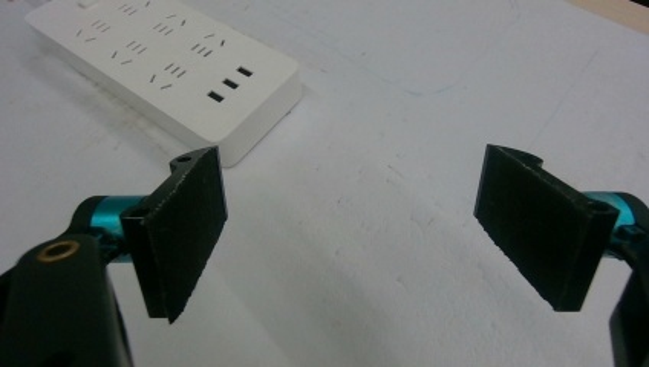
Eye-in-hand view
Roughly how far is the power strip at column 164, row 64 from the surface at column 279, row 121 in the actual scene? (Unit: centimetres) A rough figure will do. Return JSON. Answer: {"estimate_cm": 9}
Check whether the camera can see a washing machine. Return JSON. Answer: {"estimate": false}
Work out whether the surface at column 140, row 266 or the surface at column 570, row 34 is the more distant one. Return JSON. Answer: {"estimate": "surface at column 570, row 34"}
